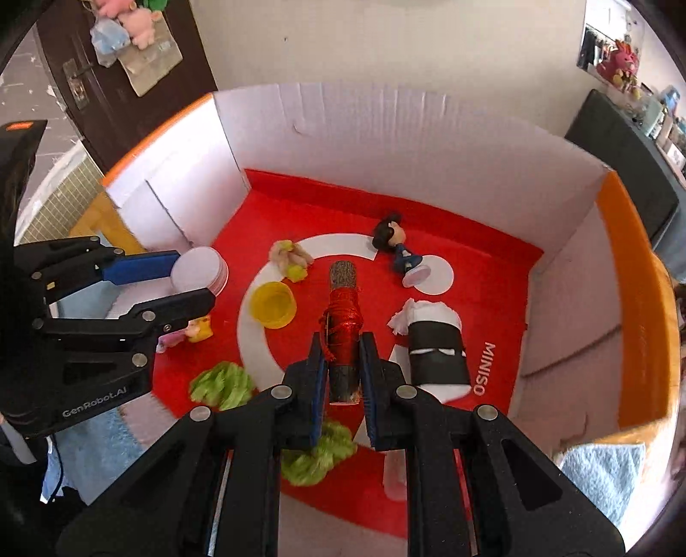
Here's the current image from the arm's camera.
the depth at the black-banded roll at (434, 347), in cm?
12.1 cm

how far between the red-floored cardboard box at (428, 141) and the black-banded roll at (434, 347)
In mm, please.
107 mm

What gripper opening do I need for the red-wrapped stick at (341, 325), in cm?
1.7 cm

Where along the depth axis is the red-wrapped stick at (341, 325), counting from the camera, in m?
0.115 m

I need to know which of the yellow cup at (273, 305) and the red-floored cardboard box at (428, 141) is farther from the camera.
The yellow cup

